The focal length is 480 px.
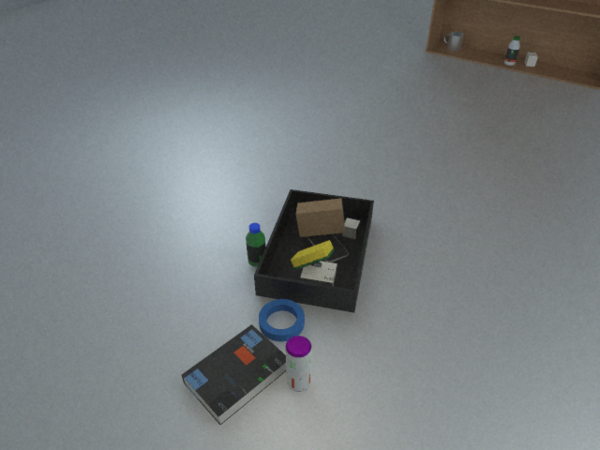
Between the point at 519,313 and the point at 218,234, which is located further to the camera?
the point at 218,234

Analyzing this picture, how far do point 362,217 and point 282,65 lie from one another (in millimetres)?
1280

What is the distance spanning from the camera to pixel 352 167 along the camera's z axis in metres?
1.719

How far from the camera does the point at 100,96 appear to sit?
7.131 ft

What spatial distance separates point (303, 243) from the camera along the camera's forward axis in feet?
4.606

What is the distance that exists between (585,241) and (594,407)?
1.862 ft

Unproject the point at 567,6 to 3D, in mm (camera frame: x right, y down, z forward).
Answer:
(1211, -991, 2171)

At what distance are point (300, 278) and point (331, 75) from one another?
137.9 centimetres

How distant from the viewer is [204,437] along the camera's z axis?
3.160 feet

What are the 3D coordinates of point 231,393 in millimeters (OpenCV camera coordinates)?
(-144, 351, 1000)

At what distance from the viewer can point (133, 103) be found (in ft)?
6.937

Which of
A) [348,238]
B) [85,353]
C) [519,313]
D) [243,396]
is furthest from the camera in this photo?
[348,238]

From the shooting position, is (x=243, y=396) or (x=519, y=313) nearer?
(x=243, y=396)

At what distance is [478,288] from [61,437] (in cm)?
103.4

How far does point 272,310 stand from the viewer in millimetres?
1199

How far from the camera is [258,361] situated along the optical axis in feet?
3.475

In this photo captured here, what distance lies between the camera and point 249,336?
111.2cm

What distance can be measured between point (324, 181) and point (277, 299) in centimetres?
57.4

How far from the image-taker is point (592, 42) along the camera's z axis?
2.276 m

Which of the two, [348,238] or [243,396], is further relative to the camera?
[348,238]

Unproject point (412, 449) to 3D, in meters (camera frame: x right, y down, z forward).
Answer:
(0.220, 0.442, 0.944)

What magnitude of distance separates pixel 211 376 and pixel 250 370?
85 millimetres

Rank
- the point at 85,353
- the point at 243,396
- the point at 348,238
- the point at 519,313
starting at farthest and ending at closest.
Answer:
1. the point at 348,238
2. the point at 519,313
3. the point at 85,353
4. the point at 243,396
